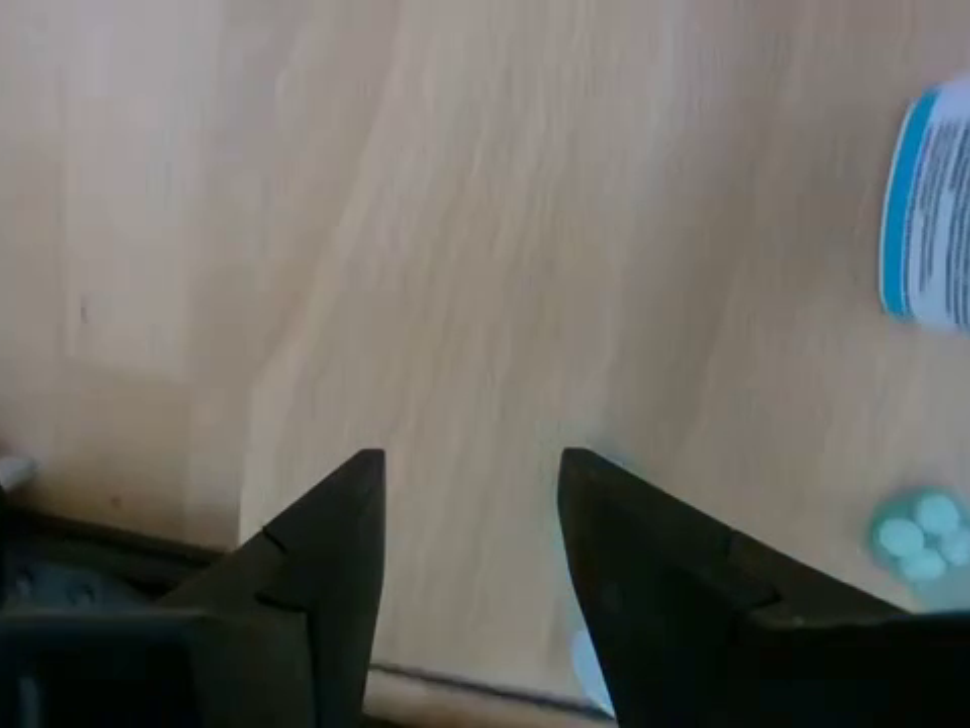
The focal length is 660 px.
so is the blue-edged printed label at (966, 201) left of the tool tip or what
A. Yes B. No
B

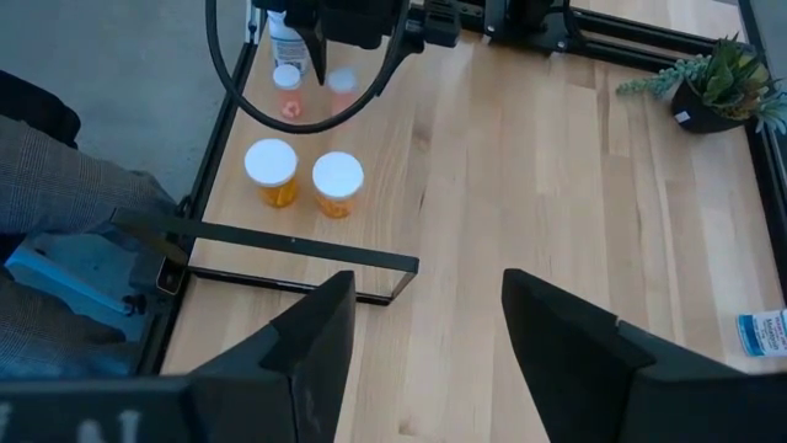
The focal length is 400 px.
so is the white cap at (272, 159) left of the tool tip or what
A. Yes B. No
A

